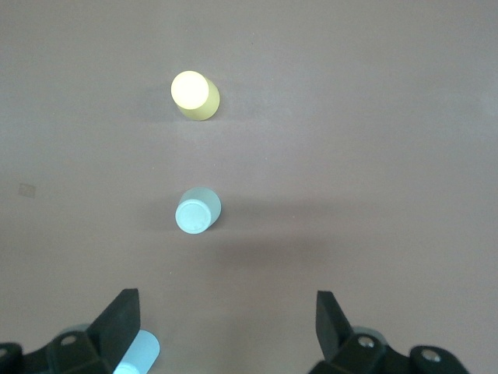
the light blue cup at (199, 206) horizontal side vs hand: left
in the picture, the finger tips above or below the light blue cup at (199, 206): below
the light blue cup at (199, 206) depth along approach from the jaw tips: 0.31 metres
